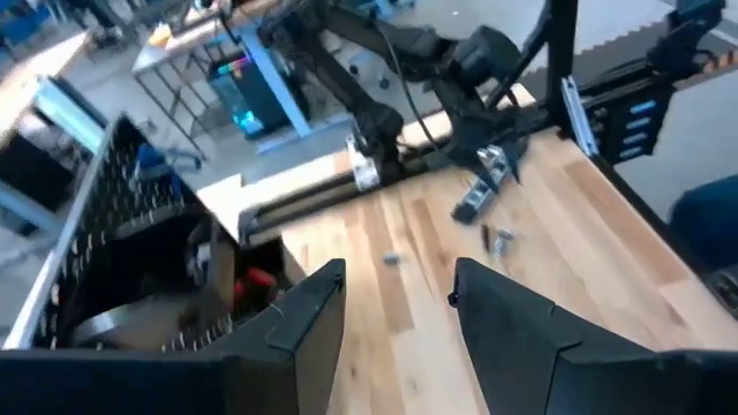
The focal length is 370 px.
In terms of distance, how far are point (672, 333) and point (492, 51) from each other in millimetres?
446

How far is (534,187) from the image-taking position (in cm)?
70.0

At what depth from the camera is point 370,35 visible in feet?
1.899

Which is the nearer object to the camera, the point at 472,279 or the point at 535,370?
the point at 535,370

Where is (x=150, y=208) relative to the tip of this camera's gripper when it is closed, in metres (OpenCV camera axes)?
(-0.257, -0.022, 0.305)

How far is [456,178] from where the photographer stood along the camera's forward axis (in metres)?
0.778

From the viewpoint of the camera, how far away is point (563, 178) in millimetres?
693

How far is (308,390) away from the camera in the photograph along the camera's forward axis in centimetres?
6.4

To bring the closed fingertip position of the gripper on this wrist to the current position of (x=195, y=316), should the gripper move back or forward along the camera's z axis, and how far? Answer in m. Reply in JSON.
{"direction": "forward", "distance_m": 0.294}

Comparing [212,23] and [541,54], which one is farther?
[212,23]

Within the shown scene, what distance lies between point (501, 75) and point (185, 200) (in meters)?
0.456

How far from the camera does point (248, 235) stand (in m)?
0.863

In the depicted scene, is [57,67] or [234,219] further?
[57,67]

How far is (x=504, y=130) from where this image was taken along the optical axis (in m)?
0.549

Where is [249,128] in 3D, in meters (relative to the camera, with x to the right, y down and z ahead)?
(-0.887, -0.598, 2.717)

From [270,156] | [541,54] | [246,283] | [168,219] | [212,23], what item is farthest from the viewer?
[270,156]

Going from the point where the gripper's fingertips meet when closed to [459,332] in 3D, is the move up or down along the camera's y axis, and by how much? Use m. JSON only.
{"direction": "down", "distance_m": 0.171}

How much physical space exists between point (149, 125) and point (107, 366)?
3.978 metres

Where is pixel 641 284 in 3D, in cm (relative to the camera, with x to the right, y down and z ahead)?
(39.3, 10.7, 53.7)

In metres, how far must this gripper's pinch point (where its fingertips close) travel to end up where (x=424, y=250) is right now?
0.594

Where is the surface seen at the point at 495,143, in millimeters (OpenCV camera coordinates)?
(189, -103, 570)

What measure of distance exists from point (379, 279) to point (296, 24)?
462 millimetres

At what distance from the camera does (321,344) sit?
72 mm

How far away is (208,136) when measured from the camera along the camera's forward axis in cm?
296.9

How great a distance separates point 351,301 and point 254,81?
6.924 ft

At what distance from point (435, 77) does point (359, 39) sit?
0.455 ft

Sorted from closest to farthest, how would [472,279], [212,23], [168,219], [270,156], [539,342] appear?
[539,342]
[472,279]
[168,219]
[212,23]
[270,156]
